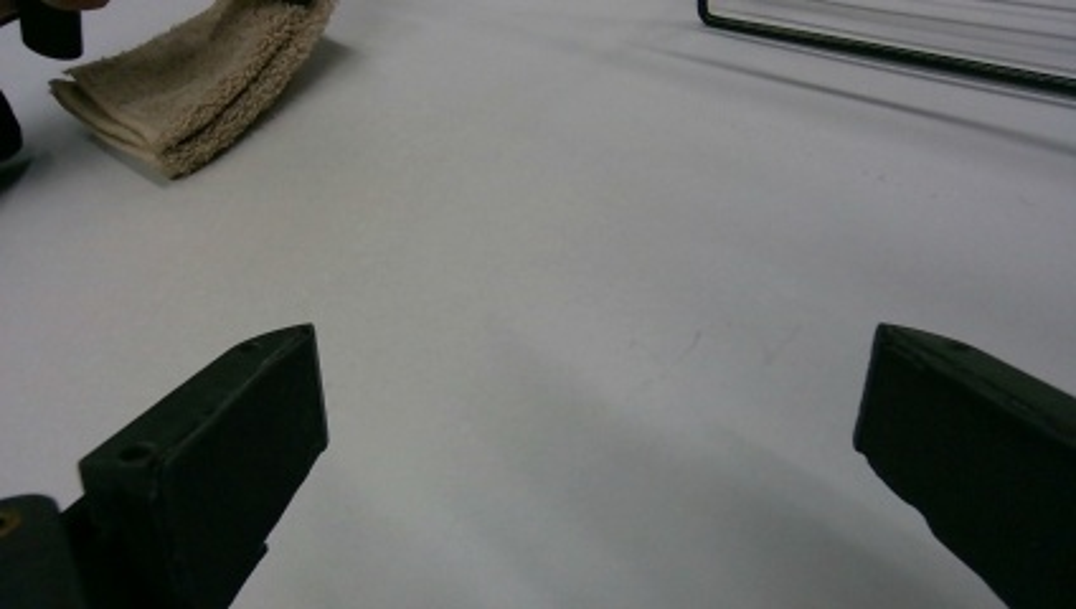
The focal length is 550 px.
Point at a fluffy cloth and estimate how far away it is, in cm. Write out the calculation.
Position in the image: (168, 97)
Edge pixels: (99, 136), (324, 30)
Size in pixels = sqrt((324 - 99)**2 + (136 - 30)**2) = 249 px
Real size ~ 12.5 cm
Depth = focal length * real size / size in pixels = 550 * 12.5 / 249 = 27.6 cm
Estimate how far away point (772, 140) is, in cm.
18.9
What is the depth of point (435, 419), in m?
0.151
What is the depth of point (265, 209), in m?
0.228
